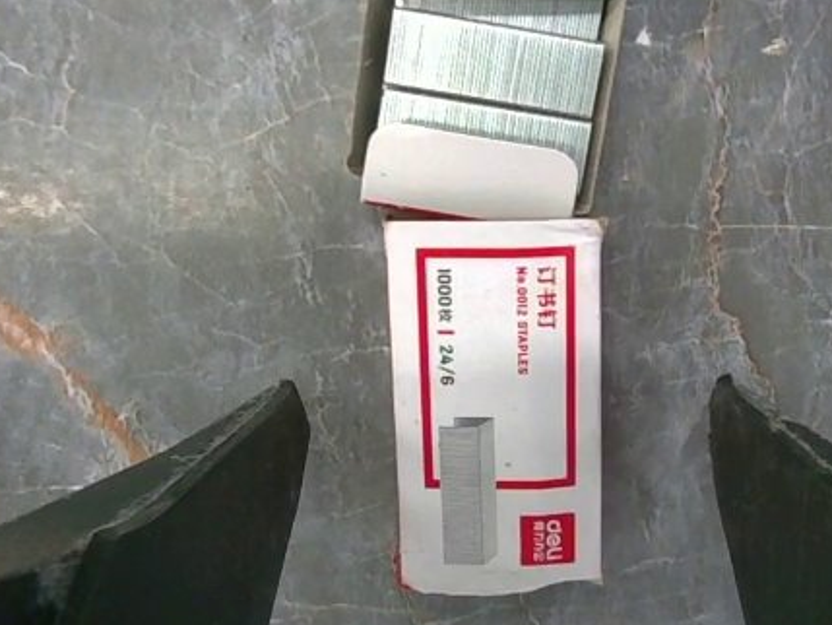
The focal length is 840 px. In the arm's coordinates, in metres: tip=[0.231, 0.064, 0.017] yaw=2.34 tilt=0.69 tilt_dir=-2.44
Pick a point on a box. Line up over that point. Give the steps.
Box: pixel (491, 284)
Going straight down, the gripper lands at: (504, 401)
Gap right in the picture ≈ -0.002 m
Gap up in the picture ≈ 0.022 m
Picture right, in the arm's axes = (cos(yaw), sin(yaw)) = (cos(2.34), sin(2.34)) = (-0.696, 0.718)
Picture up, in the arm's axes = (-sin(yaw), cos(yaw)) = (-0.718, -0.696)
Move = gap right × picture right + gap up × picture up = -0.002 × (-0.696, 0.718) + 0.022 × (-0.718, -0.696) = (-0.014, -0.017) m
Goal = tip + move = (0.231, 0.064) + (-0.014, -0.017) = (0.217, 0.047) m
Length of the move = √((-0.014)² + (-0.017)²) = 0.022 m
Lined up already (within 0.02 m)? 0.022 ≥ 0.02, so no
